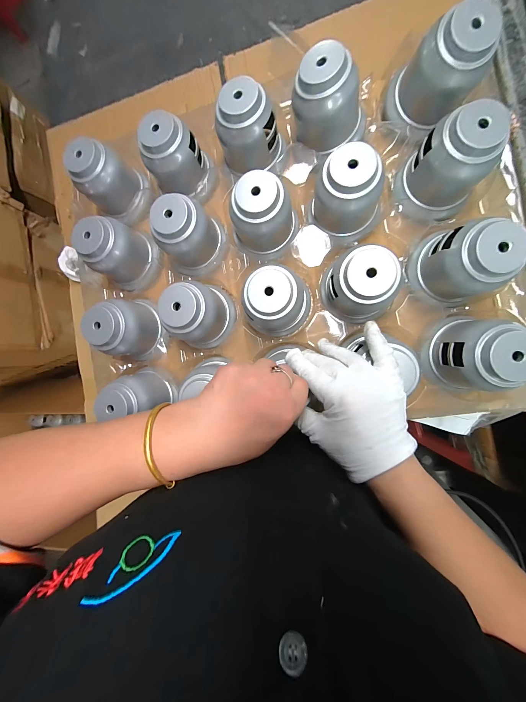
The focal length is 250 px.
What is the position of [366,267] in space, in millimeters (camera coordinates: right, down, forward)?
(103, -83, 246)

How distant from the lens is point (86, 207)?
38.6 centimetres

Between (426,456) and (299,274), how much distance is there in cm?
126.2

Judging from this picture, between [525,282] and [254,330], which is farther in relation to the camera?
[525,282]

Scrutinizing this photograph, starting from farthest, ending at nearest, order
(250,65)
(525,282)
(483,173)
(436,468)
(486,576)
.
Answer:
(436,468) → (250,65) → (525,282) → (483,173) → (486,576)

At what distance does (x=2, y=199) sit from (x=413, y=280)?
3.766ft

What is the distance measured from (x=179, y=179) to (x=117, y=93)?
0.415 meters

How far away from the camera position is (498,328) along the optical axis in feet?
0.774

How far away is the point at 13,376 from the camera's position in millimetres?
1117

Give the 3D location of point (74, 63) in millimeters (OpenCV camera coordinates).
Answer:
(-411, -625, 538)

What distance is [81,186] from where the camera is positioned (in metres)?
0.336

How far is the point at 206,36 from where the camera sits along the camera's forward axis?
0.486 meters

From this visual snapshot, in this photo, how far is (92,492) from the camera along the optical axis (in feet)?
0.573

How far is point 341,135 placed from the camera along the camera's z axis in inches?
12.04

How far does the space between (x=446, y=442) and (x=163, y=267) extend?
94.2cm

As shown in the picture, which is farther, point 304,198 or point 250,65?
point 250,65

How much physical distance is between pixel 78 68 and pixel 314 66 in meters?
0.619

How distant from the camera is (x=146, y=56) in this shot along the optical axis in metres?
0.518

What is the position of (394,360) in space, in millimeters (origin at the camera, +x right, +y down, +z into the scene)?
(123, 8, 231)

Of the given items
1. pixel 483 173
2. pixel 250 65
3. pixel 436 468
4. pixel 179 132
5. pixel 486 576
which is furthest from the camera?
pixel 436 468

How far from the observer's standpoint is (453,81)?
260 mm

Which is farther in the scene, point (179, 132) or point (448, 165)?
point (179, 132)

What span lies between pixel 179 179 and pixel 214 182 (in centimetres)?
5.1
